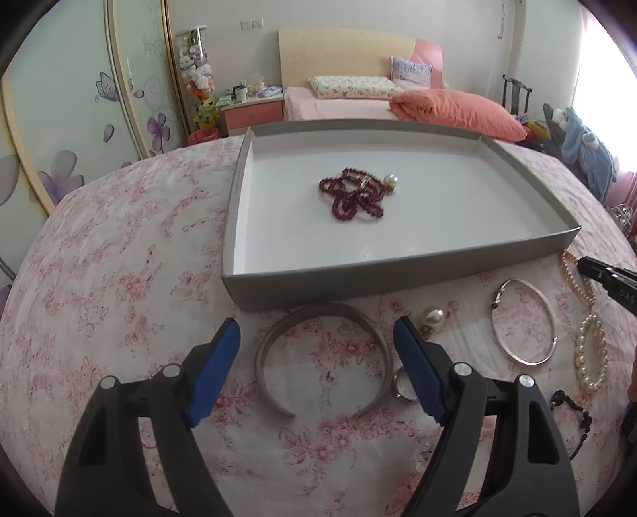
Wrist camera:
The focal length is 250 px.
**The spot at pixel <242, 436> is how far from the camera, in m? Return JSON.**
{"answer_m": 0.093}

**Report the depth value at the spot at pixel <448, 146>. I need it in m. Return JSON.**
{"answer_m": 0.278}

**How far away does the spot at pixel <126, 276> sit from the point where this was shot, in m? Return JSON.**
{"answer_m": 0.154}

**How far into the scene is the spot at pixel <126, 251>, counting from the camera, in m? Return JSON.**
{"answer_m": 0.172}

